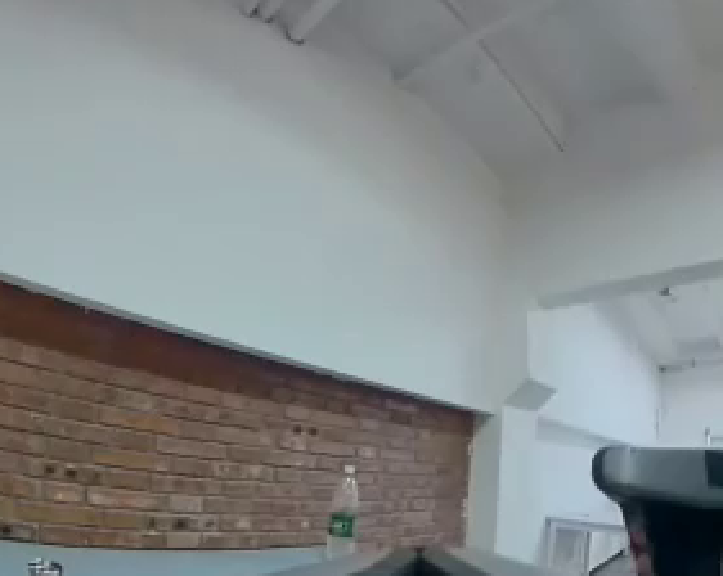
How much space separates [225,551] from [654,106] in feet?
9.557

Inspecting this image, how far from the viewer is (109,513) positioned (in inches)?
34.01

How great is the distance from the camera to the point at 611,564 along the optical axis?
2.596 m

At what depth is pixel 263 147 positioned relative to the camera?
136.7 centimetres

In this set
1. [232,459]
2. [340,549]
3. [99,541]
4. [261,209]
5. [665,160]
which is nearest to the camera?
[99,541]

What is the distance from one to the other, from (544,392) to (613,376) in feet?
5.921

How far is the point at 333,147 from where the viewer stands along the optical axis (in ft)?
5.176

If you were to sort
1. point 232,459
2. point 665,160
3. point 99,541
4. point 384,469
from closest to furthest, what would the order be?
point 99,541
point 232,459
point 384,469
point 665,160

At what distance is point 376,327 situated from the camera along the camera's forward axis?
147.2 cm

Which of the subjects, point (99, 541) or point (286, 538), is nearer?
point (99, 541)

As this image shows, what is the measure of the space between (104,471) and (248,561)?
0.472 metres

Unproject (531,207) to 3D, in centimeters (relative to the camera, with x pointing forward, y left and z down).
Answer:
(220.2, -98.9, -51.3)

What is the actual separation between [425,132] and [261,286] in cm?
131.7

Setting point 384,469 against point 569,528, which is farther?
point 569,528

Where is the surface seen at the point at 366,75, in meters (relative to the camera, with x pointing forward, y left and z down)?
(1.841, -0.002, -1.024)

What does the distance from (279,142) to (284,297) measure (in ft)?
1.872

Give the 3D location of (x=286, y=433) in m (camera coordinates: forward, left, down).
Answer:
(1.263, 0.264, 0.484)

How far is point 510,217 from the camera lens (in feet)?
7.498

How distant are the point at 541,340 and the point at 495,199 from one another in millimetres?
947

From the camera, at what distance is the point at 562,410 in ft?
7.254

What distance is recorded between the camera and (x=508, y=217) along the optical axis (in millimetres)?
2303

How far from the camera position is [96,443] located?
2.986ft
